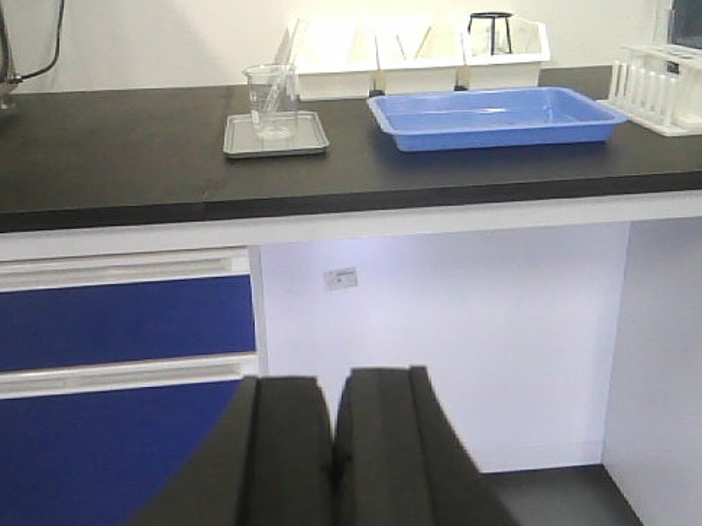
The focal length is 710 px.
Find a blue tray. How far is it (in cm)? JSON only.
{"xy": [437, 119], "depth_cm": 113.6}
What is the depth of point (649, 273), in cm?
122.2
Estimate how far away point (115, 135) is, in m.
1.10
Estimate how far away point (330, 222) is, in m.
0.83
